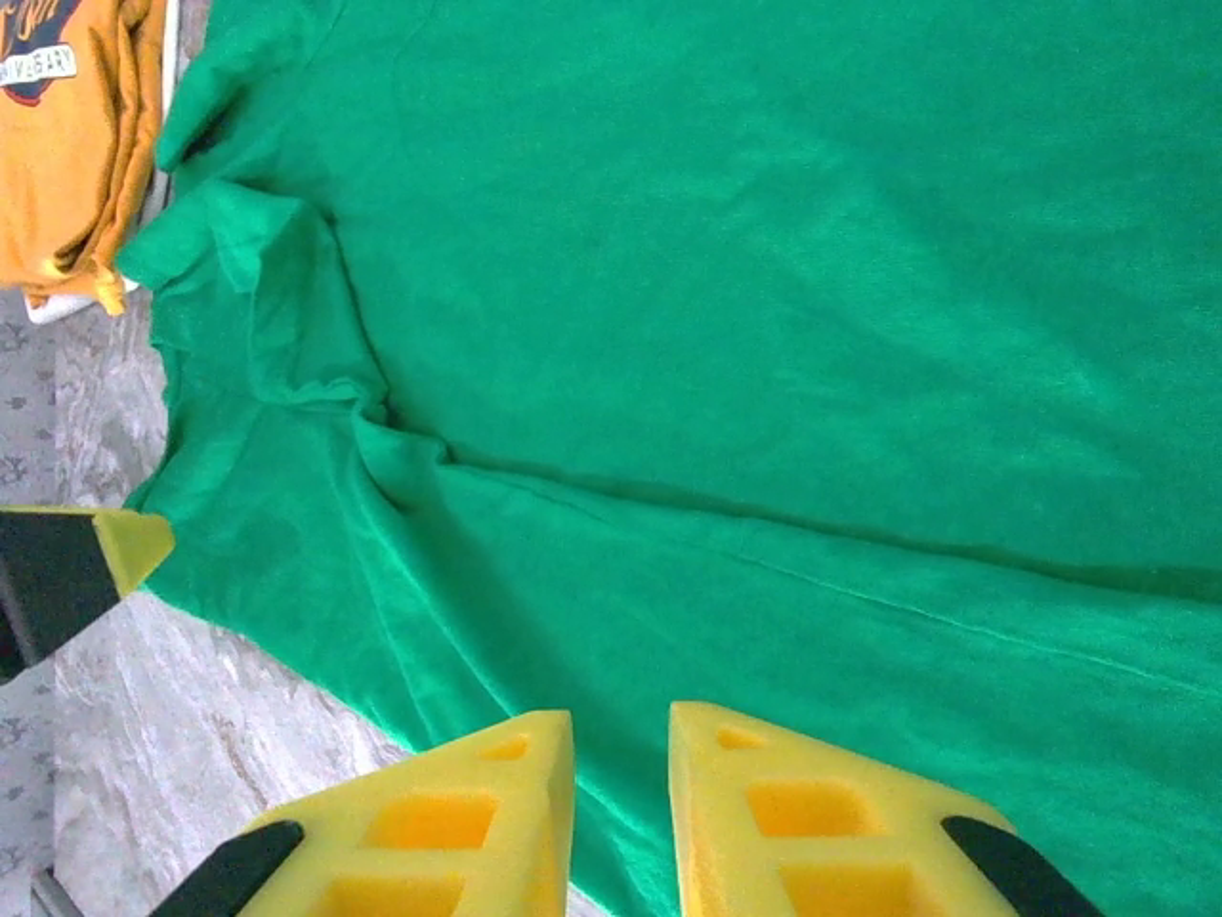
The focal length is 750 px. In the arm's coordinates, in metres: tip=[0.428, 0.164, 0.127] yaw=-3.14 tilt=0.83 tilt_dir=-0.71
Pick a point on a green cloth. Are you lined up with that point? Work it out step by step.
Green cloth: pixel (638, 354)
Going straight down, the gripper lands at: (908, 625)
Offset right in the image ≈ -0.076 m
Offset up in the image ≈ 0.075 m
Image right, in the arm's axes = (cos(yaw), sin(yaw)) = (cos(-3.14), sin(-3.14)) = (-1.000, -0.002)
Image up, in the arm's axes = (-sin(yaw), cos(yaw)) = (0.002, -1.000)
Move = offset right × image right + offset up × image up = -0.076 × (-1.000, -0.002) + 0.075 × (0.002, -1.000) = (0.076, -0.075) m
Target = tip + move = (0.428, 0.164) + (0.076, -0.075) = (0.504, 0.089) m
Distance to move = √(0.076² + (-0.075)²) = 0.107 m
Lined up (within 0.02 m)? 0.107 ≥ 0.02, so no
